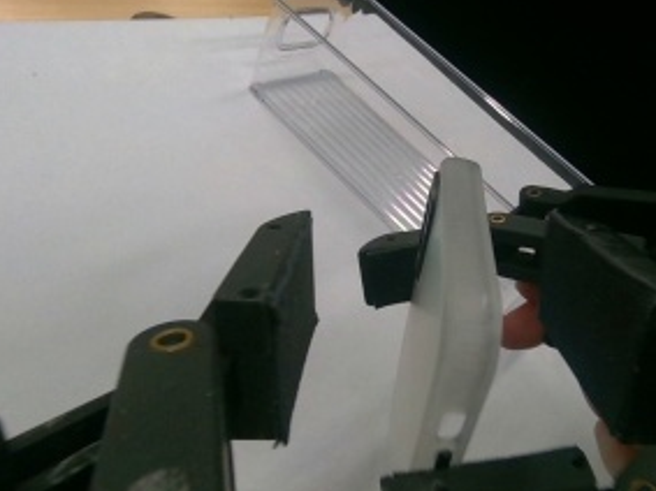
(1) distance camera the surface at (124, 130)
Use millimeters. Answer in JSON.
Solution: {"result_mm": 310}
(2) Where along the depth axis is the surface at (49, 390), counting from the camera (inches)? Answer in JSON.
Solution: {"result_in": 8.1}
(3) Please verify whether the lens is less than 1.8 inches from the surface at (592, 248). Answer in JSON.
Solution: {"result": false}
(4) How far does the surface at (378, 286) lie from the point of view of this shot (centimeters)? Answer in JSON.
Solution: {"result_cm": 16.9}
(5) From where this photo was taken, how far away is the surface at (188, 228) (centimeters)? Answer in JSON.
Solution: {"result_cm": 28.0}
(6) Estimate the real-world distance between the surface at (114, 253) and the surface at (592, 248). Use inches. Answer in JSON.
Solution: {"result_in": 8.9}
